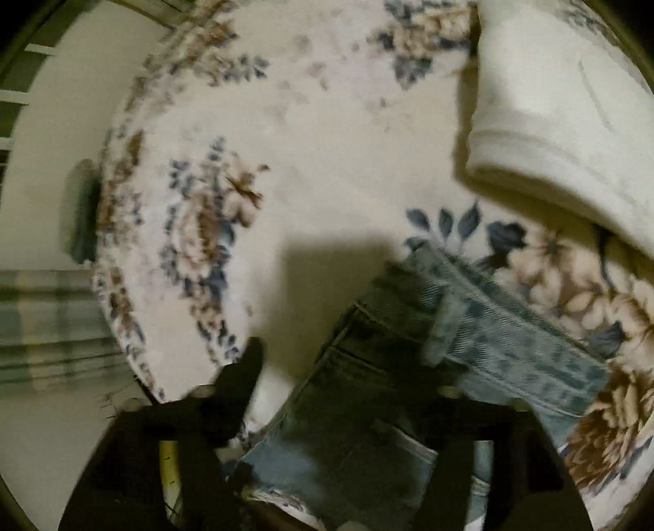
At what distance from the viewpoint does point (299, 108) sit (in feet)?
0.707

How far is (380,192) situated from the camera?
182 millimetres

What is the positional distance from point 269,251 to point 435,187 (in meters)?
0.154

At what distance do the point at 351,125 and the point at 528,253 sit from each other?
176 millimetres

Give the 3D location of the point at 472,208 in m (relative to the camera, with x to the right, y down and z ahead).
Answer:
(0.105, -0.047, 0.150)

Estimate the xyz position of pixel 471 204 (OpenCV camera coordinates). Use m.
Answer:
(0.105, -0.051, 0.150)

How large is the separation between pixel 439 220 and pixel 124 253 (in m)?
0.554

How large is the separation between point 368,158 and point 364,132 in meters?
0.026

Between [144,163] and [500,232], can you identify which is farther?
[144,163]

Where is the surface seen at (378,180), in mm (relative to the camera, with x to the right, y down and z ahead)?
(43, -74, 183)

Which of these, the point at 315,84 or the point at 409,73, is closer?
the point at 409,73

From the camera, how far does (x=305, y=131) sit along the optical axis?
21.2cm

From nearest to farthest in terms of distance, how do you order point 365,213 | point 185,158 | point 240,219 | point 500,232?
point 500,232, point 365,213, point 240,219, point 185,158

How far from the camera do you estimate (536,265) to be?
128mm

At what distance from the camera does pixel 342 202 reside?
0.646ft

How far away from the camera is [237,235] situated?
249 millimetres

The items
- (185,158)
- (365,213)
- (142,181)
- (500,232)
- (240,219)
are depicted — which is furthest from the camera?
(142,181)

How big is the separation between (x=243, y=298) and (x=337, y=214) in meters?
0.129

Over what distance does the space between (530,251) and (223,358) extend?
32.1 centimetres

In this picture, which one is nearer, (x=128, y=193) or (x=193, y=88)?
(x=193, y=88)

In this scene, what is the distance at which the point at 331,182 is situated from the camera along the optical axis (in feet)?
0.658

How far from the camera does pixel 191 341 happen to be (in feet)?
0.998

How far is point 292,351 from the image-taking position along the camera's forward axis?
0.226m
